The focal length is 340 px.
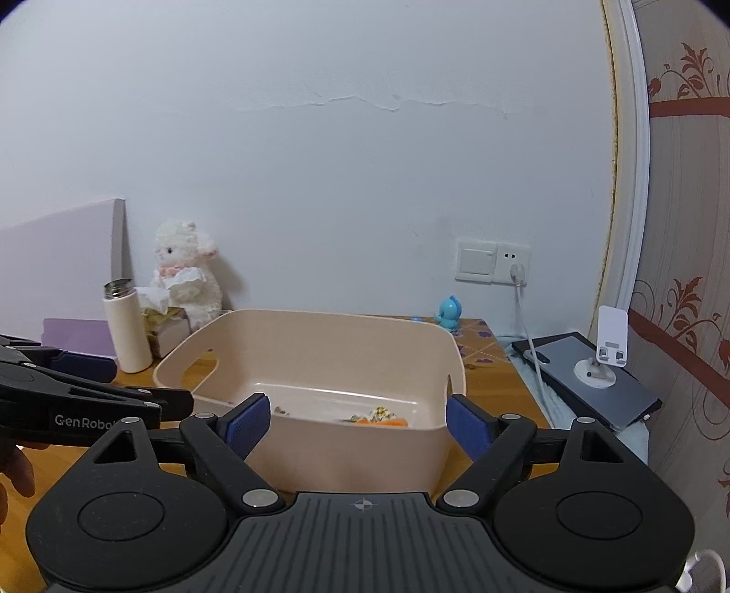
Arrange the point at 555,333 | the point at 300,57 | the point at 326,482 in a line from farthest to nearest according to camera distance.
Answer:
the point at 555,333 → the point at 300,57 → the point at 326,482

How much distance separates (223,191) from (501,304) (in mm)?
676

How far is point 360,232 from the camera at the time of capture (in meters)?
0.693

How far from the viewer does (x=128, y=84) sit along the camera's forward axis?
0.530 metres

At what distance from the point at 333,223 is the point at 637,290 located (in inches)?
29.66

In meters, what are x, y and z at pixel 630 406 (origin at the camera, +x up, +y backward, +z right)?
(-0.163, -0.487, 0.511)

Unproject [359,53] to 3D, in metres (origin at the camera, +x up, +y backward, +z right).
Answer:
(0.545, -0.537, -0.007)

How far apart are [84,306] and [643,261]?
140.8cm

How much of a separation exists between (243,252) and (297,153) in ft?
0.808

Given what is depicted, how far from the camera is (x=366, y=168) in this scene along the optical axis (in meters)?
0.639

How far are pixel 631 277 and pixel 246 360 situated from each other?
0.874m

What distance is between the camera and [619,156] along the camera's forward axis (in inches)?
22.87

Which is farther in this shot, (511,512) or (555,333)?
(555,333)

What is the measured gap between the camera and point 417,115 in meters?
0.592

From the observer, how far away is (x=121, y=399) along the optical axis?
116 millimetres

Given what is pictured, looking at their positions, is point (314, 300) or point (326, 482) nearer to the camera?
point (326, 482)

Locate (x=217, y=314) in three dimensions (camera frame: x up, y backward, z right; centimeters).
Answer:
(1.2, -68.5, -31.3)

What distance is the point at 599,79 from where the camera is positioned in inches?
20.05

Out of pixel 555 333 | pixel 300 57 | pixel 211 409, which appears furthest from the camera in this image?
pixel 555 333

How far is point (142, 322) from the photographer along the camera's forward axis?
49.4cm

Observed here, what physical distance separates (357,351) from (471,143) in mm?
495

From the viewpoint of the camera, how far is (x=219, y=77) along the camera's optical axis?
1.803ft

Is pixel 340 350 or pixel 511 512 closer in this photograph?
pixel 511 512
